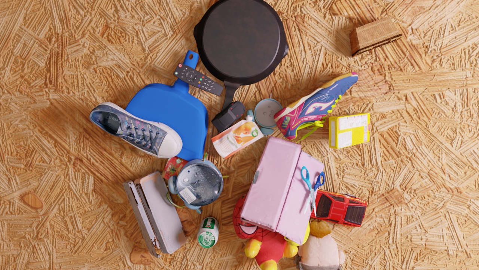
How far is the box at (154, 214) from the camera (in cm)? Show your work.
Edge pixels: (142, 177), (172, 253)
Actual size ≈ 21.8 cm
Size in pixels = √((172 - 142)² + (253 - 177)²) = 82 px
Focal length ≈ 340 px
Depth = focal length × actual size / size in pixels = 340 × 21.8 / 82 = 90.4 cm
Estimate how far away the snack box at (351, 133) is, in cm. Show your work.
Edge pixels: (328, 131), (369, 130)
Actual size ≈ 10.1 cm
Size in pixels = √((369 - 328)² + (131 - 130)²) = 41 px
Depth = focal length × actual size / size in pixels = 340 × 10.1 / 41 = 83.8 cm
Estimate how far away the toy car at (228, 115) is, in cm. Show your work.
Edge pixels: (215, 127), (243, 104)
Actual size ≈ 9.1 cm
Size in pixels = √((243 - 215)² + (127 - 104)²) = 36 px
Depth = focal length × actual size / size in pixels = 340 × 9.1 / 36 = 85.9 cm
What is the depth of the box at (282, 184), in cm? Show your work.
Edge pixels: (300, 145), (268, 230)
Actual size ≈ 22.4 cm
Size in pixels = √((300 - 268)² + (230 - 145)²) = 91 px
Depth = focal length × actual size / size in pixels = 340 × 22.4 / 91 = 83.7 cm
